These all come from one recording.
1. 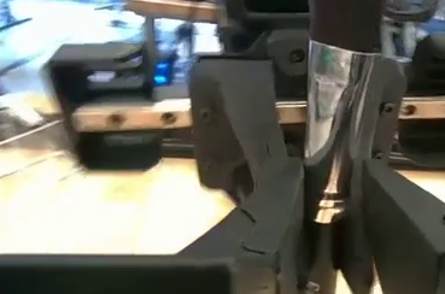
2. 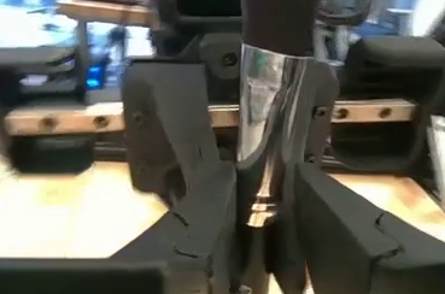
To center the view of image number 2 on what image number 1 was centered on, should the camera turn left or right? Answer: left
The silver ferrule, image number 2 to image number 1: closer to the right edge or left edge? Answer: right edge
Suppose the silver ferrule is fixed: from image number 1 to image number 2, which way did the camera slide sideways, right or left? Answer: right
